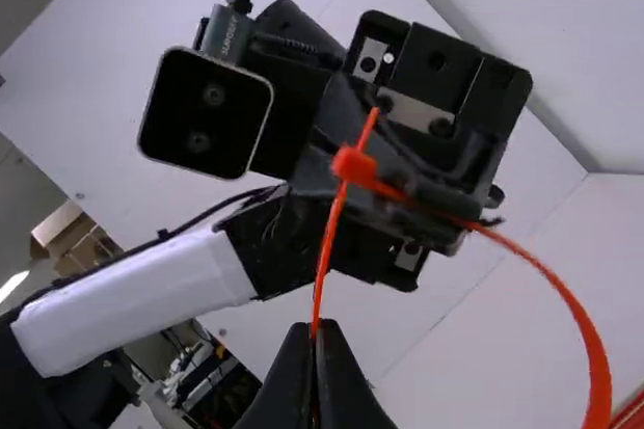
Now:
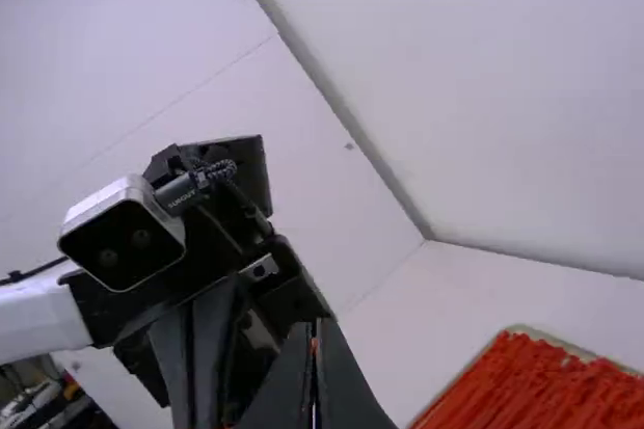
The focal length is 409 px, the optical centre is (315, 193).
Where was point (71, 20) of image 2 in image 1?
out of view
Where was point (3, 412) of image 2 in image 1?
[171, 368]
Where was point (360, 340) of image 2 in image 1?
[520, 295]
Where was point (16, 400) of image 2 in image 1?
[179, 357]
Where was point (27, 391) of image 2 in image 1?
[186, 349]
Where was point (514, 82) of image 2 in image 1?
out of view
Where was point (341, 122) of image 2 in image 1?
hidden
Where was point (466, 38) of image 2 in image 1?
out of view
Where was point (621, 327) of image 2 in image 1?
out of view
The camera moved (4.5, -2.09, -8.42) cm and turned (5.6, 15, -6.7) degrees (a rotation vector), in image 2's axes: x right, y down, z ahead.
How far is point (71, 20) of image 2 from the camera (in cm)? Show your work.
Same point in image 1: out of view, so can't triangulate
Depth by eye ≈ 79.2 cm
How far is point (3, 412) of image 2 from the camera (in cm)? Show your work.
Same point in image 1: (171, 368)
Lens distortion: small
With the camera's turn undone = (171, 368) rotated by (-5.6, -15, 6.7) degrees = (-5, 421)
Parallax in y = 421 - 412 = 9 px, too small to triangulate
Depth by eye ≈ 157.1 cm
